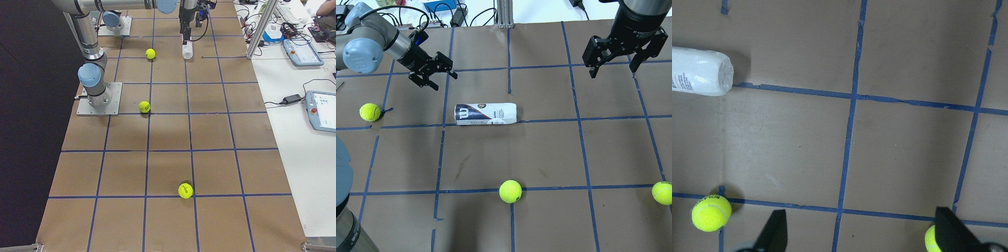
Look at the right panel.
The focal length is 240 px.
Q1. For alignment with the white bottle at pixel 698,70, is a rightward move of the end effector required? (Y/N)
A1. N

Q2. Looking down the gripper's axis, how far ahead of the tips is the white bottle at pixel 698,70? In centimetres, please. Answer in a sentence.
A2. Measured along the approach axis, the fingertips are short of the white bottle at pixel 698,70 by 23.0cm.

